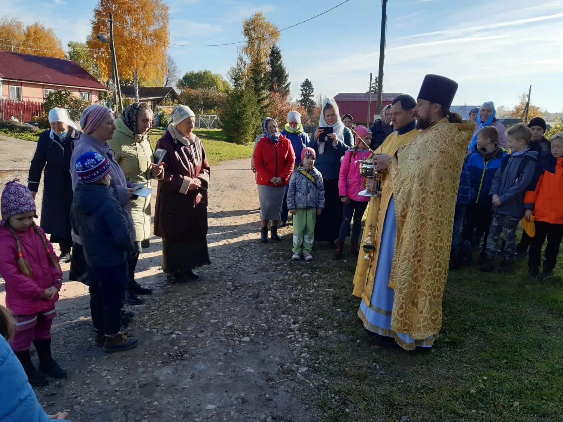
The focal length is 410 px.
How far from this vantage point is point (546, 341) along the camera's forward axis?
3.99 m

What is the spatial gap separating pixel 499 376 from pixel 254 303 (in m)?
2.51

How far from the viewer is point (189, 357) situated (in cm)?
355

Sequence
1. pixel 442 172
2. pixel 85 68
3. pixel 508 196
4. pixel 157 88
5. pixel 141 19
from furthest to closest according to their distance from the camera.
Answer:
pixel 157 88 → pixel 85 68 → pixel 141 19 → pixel 508 196 → pixel 442 172

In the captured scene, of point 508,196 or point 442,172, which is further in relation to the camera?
point 508,196

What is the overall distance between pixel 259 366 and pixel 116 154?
8.86 ft

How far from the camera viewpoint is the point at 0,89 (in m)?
31.0

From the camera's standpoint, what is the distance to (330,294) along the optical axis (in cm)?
498

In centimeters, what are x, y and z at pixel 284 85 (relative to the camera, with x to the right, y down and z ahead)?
(41, -1632, 5317)

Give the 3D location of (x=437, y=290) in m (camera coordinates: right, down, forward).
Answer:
(1.35, 0.69, 3.53)

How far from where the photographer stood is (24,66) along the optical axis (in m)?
34.2

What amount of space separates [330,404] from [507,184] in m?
4.22

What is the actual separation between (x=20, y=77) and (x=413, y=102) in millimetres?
37493

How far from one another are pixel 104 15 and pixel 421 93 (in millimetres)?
38956

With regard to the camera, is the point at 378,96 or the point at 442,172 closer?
the point at 442,172

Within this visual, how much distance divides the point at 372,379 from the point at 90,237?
258cm

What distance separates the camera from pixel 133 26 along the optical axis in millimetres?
35308

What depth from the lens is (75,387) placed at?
122 inches

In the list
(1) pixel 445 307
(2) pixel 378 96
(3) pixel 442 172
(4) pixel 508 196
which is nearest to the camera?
(3) pixel 442 172

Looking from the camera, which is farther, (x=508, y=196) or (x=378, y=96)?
(x=378, y=96)

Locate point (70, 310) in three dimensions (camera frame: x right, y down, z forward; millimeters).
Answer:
(-2288, 1076, 4367)

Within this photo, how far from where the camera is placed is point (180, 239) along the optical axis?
5.04 metres

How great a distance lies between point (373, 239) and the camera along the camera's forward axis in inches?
154
